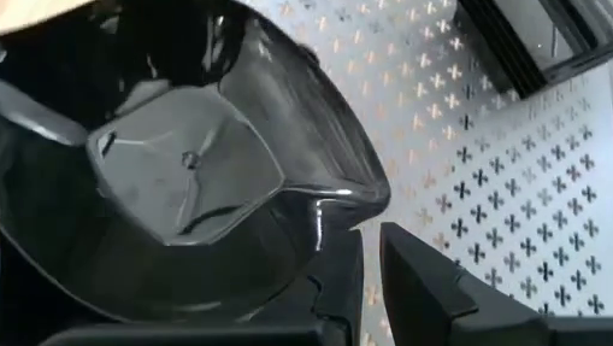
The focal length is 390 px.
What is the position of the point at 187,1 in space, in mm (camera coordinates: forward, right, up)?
(142, -43, 62)

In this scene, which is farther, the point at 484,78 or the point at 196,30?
the point at 484,78

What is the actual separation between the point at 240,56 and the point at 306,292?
0.354 ft

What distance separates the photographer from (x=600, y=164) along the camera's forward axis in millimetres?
168

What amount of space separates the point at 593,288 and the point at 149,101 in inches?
7.50

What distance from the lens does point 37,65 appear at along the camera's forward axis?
0.145 meters

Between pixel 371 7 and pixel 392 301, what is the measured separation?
135 mm

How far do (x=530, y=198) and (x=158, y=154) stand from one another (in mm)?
153

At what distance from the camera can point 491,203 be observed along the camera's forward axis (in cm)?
15.9

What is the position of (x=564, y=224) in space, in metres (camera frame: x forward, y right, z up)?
(0.159, 0.110, -0.022)

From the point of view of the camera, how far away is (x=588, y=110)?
0.572ft

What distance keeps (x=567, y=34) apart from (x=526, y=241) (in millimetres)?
93

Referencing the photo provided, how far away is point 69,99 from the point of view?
0.148 meters

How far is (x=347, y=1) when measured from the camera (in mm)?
172

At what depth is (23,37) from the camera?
144 mm

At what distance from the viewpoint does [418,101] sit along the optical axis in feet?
0.540

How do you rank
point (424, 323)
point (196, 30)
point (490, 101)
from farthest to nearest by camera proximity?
point (490, 101) → point (196, 30) → point (424, 323)

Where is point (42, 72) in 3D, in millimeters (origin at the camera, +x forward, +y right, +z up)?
(145, -95, 36)

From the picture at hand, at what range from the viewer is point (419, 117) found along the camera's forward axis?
16.4 centimetres

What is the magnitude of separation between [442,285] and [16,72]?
0.160 metres

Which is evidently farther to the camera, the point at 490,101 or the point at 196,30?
the point at 490,101

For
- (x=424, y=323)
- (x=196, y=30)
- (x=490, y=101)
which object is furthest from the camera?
(x=490, y=101)
